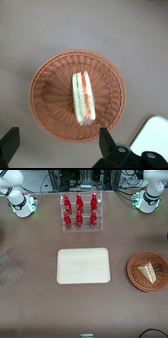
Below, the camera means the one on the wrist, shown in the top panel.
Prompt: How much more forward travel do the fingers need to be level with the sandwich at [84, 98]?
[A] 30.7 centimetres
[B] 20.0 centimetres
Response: B

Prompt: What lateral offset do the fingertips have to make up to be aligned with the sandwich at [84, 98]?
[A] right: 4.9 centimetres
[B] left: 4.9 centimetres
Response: A

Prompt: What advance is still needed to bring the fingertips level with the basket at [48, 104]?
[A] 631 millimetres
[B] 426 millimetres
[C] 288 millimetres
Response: C

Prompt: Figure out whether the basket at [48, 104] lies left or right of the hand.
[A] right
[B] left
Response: B

